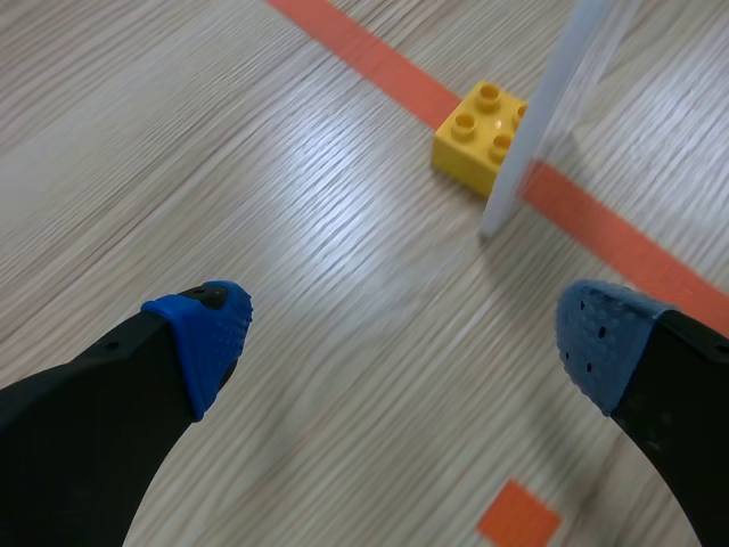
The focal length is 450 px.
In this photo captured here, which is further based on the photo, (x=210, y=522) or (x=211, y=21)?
(x=211, y=21)

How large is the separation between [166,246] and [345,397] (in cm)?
9.2

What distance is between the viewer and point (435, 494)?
148 mm

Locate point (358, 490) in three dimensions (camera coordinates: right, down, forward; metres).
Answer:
(-0.003, 0.070, 0.149)

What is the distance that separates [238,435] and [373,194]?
0.104 metres

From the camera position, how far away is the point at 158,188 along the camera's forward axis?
18.5cm

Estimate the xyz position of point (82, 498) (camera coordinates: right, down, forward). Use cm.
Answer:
(-4.4, 3.4, 6.9)

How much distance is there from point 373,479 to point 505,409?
5.1cm

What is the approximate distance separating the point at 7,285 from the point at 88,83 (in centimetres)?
9.7

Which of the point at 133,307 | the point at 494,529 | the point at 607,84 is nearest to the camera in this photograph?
the point at 494,529

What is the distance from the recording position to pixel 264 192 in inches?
7.19

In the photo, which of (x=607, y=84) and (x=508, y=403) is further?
(x=607, y=84)

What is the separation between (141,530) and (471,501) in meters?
0.110

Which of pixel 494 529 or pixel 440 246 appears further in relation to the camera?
pixel 440 246

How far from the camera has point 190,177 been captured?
18.6 cm

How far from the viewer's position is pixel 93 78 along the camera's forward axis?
7.96 inches

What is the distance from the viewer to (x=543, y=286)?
16.7 centimetres

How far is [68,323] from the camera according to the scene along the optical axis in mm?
169

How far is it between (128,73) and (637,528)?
27.0 centimetres

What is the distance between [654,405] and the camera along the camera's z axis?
0.291 ft

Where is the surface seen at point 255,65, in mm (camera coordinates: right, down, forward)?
(-51, -98, 201)

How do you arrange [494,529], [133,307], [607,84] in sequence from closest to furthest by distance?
[494,529] < [133,307] < [607,84]

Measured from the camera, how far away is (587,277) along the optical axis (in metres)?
0.168
